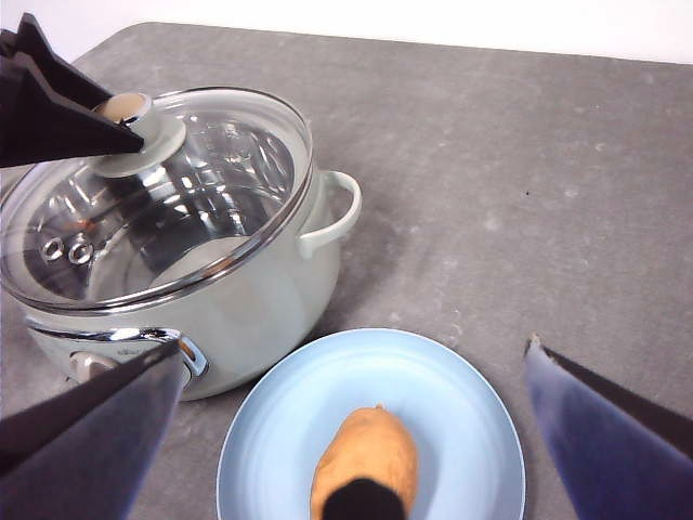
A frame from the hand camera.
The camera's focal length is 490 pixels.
horizontal and vertical end effector correction for the plate at x=315, y=412	Left 2.9 centimeters and down 16.9 centimeters
the plate at x=315, y=412 forward separation from the fingertips along the tool axis	18.6 centimeters
